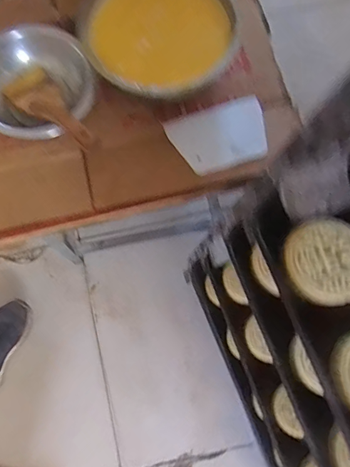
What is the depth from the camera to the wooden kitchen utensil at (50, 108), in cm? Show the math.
Edges: (20, 74), (85, 149)
True size parallel to the image plane ≈ 14.4 cm
Size in pixels = sqrt((85 - 20)^2 + (149 - 74)^2) = 99 px
Focal length ≈ 390 px
Depth = focal length * true size / size in pixels = 390 * 14.4 / 99 = 56.7 cm
